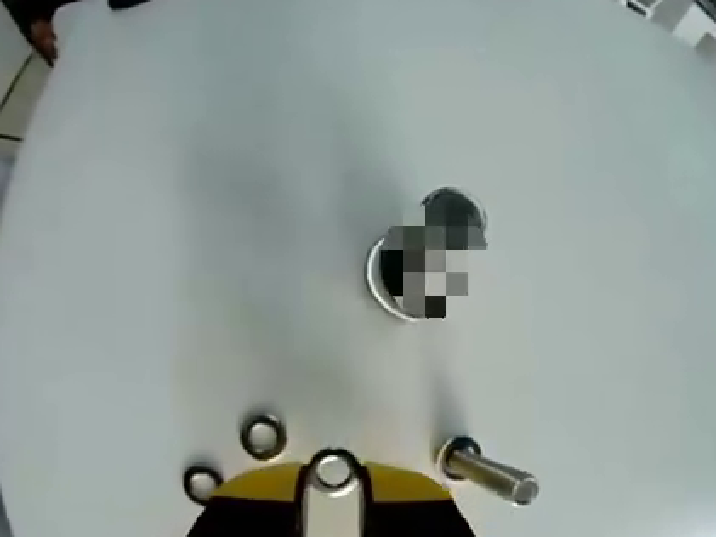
<question>Find the distance between the surface at (255,14) and the camera.
1. 25.7 in 2. 8.6 in 3. 14.9 in</question>
<answer>2</answer>
<question>Find the distance between the surface at (159,203) and the camera.
1. 6.2 in 2. 2.2 in 3. 10.5 in 4. 3.7 in</question>
<answer>1</answer>
<question>Find the distance between the surface at (68,332) and the camera.
1. 20.5 in 2. 10.3 in 3. 40.9 in 4. 5.2 in</question>
<answer>4</answer>
<question>Find the distance between the surface at (48,107) and the camera.
1. 10.5 in 2. 7.2 in</question>
<answer>2</answer>
<question>Find the distance between the surface at (303,158) and the camera.
1. 6.8 in 2. 3.7 in</question>
<answer>1</answer>
<question>Find the distance between the surface at (204,77) and the camera.
1. 7.5 in 2. 16.0 in 3. 34.1 in</question>
<answer>1</answer>
<question>At what distance from the camera does the surface at (274,277) appear?
1. 5.9 in 2. 11.3 in</question>
<answer>1</answer>
